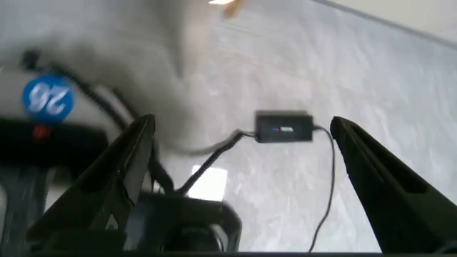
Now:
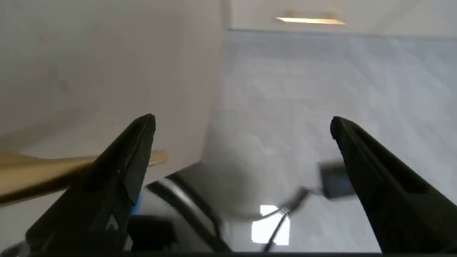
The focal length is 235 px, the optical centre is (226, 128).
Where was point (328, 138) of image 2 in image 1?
[269, 90]
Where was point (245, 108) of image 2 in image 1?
[196, 46]
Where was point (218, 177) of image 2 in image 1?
[160, 109]
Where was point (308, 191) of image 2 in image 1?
[243, 134]
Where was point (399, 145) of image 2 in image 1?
[324, 104]
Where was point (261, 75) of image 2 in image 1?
[217, 15]
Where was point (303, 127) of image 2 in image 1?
[247, 74]
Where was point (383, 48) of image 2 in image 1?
[330, 16]
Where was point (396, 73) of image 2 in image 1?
[335, 41]
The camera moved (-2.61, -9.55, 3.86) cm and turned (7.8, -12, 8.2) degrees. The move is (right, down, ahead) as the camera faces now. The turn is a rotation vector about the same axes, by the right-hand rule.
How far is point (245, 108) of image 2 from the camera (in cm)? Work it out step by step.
Same point in image 1: (196, 46)
Lens distortion: small
With the camera's turn undone = (196, 46) rotated by (-7.8, 12, -8.2) degrees = (237, 82)
Parallax in y = 82 - 108 = -26 px
Pixels from centre = 82 - 128 = -46 px
Depth = (focal length × move down - pixels from centre × move ahead) / parallax = (235 × (-9.55) - (-46) × 3.86) / (-26) = (-2244.25 - (-177.56)) / (-26) = -2066.69 / (-26) = 79.5 cm
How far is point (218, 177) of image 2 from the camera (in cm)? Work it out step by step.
Same point in image 1: (160, 109)
Lens distortion: small
With the camera's turn undone = (160, 109) rotated by (-7.8, 12, -8.2) degrees = (211, 147)
Parallax in y = 147 - 177 = -30 px
Pixels from centre = 147 - 128 = 19 px
Depth = (focal length × move down - pixels from centre × move ahead) / parallax = (235 × (-9.55) - 19 × 3.86) / (-30) = (-2244.25 - 73.34) / (-30) = -2317.59 / (-30) = 77.3 cm
